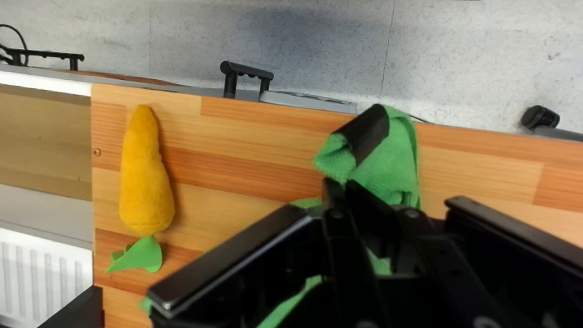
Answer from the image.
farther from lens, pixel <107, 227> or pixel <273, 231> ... pixel <107, 227>
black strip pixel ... <366, 129>
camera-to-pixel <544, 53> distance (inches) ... 28
